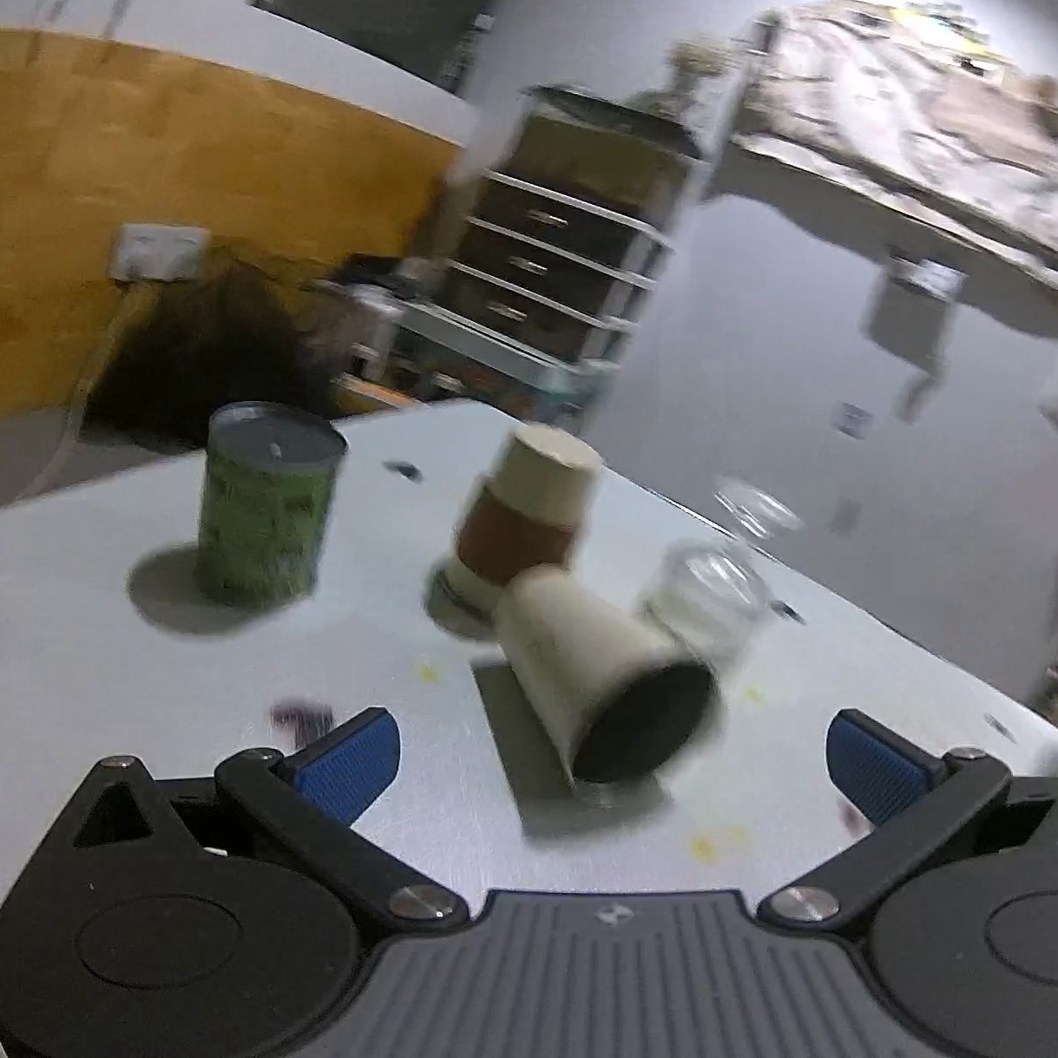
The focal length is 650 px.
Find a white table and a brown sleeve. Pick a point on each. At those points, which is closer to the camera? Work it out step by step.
White table: at (181, 712), depth ≈ 22.0 cm
Brown sleeve: at (515, 541), depth ≈ 35.9 cm
Comparison: 22.0 < 35.9
Closer to the camera: white table
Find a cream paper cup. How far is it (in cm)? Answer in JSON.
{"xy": [607, 677], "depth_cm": 25.8}
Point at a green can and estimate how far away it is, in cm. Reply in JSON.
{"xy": [264, 508], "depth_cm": 26.7}
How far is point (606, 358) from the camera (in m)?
1.192
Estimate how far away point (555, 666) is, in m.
0.281
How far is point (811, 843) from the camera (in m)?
0.313
